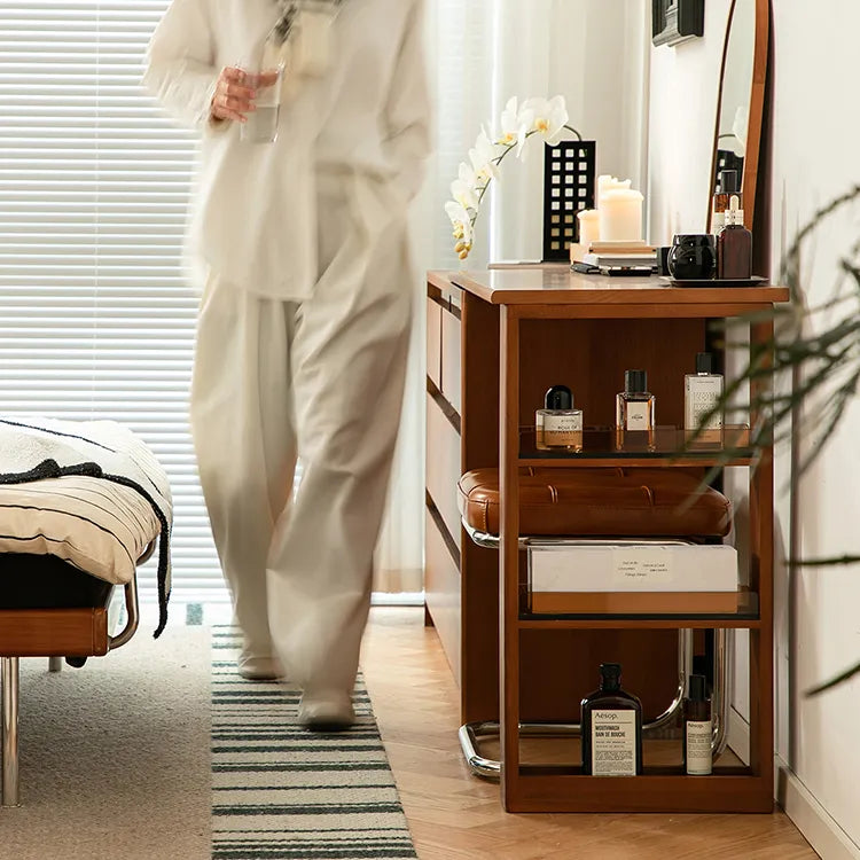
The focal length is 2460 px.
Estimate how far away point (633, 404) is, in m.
3.870
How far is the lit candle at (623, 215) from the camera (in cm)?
494.9
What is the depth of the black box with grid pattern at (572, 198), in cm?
572.4
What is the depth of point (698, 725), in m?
3.884
